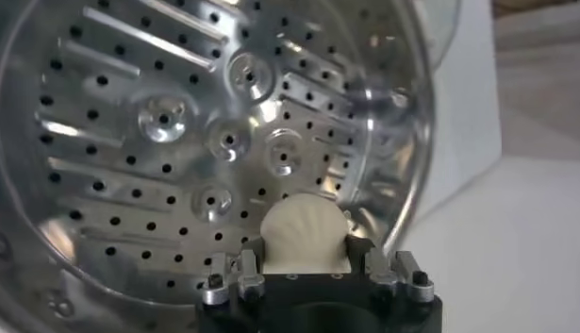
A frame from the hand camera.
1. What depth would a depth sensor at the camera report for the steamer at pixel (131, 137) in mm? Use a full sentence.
Measured from the camera, the steamer at pixel (131, 137) is 216 mm away.
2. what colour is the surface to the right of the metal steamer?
The surface there is white.
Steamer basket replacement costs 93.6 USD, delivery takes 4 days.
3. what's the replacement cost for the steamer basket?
The replacement costs 93.6 USD.
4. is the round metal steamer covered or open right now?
It's open, with no lid over it.
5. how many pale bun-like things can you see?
There is one pale bun-like thing.
